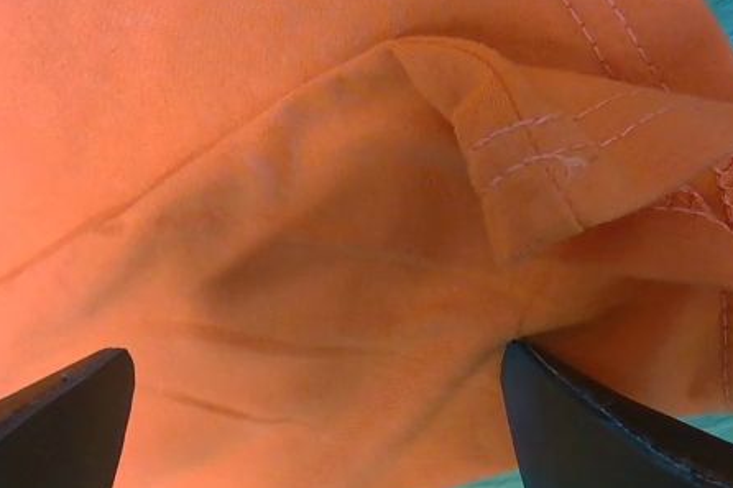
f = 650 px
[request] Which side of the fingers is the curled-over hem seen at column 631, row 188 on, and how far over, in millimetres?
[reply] right 55
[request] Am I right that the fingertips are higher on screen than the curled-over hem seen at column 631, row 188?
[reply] no
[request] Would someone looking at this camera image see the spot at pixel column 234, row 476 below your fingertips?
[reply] yes
